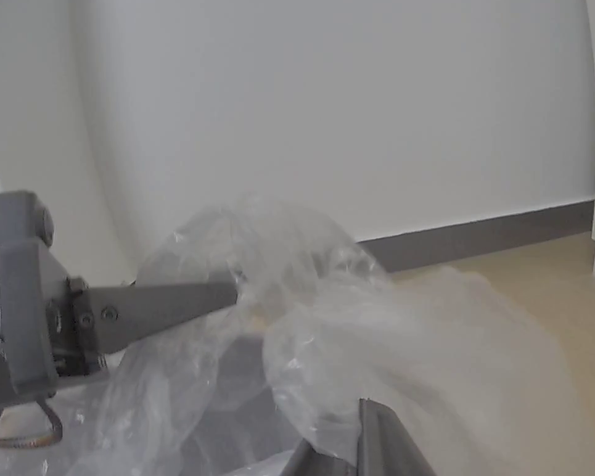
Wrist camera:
Point (379, 102) has a depth from the camera of 63 cm.
Out of point (126, 335) and point (190, 81), the one further from the camera is point (190, 81).
The picture puts point (389, 65) at a depth of 60 cm.
